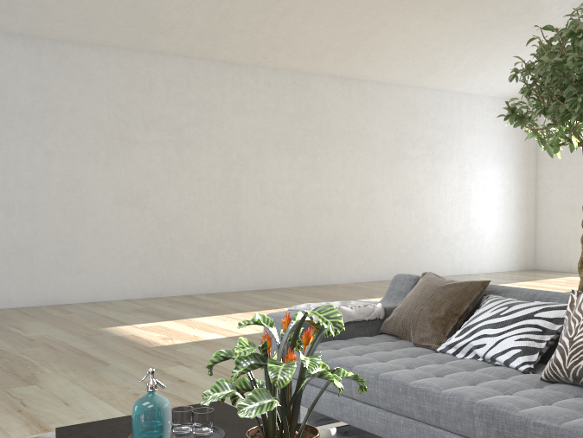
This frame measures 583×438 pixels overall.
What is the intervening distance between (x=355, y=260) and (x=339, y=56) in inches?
107

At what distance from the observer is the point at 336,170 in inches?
405

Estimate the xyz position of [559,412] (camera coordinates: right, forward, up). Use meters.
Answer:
(0.85, 2.35, -0.61)

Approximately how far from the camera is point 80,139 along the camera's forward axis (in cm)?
847

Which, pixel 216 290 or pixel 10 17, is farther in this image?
pixel 216 290

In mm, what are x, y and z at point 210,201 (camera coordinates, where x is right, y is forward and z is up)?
(-956, 9301, 208)

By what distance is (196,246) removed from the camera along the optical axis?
9209 mm

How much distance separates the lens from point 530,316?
10.2ft

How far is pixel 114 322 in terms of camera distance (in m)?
7.07

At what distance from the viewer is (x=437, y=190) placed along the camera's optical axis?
11.3 meters

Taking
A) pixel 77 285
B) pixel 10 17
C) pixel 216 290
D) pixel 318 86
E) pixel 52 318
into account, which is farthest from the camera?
pixel 318 86

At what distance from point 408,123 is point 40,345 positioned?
259 inches

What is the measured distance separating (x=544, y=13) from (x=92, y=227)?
6.12m

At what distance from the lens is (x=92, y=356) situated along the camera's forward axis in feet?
18.1

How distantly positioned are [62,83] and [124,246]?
1.84 meters

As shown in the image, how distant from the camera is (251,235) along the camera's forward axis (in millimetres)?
9602

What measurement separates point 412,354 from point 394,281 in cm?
84

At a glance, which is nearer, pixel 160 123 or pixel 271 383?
pixel 271 383

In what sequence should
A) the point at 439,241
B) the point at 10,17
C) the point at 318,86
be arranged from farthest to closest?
the point at 439,241, the point at 318,86, the point at 10,17

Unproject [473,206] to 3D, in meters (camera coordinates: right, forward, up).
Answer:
(2.81, 11.69, 0.20)

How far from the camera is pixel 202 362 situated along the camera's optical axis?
524 cm

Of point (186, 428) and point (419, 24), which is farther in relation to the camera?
point (419, 24)

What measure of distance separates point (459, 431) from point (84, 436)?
1.25 m
